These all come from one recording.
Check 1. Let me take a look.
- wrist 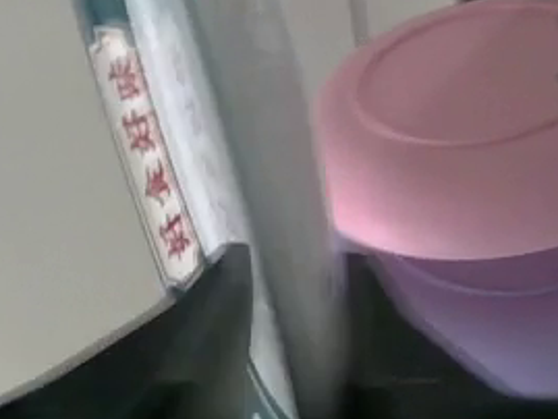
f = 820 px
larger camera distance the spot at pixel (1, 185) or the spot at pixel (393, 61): spot at pixel (1, 185)
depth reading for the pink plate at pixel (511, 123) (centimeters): 32
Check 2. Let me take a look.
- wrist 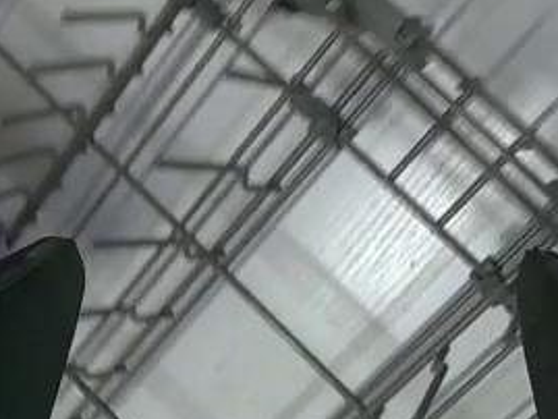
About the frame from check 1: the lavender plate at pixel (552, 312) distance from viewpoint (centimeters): 36
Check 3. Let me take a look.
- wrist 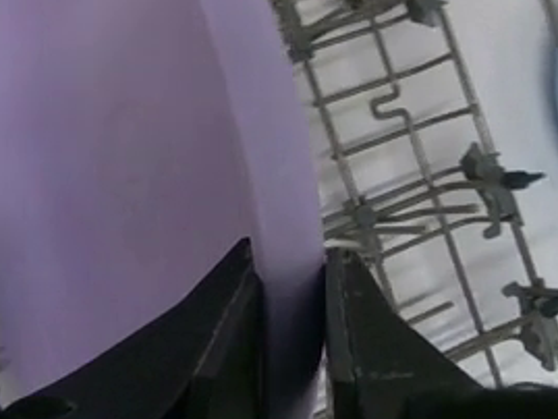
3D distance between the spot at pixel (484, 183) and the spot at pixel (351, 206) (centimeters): 8
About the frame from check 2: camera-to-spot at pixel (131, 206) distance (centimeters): 44
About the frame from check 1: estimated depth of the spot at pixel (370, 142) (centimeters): 33
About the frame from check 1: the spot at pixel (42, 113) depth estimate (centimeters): 60
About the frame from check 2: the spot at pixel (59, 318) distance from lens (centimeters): 15
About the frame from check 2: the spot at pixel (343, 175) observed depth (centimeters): 39
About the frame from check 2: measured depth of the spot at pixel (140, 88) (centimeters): 42
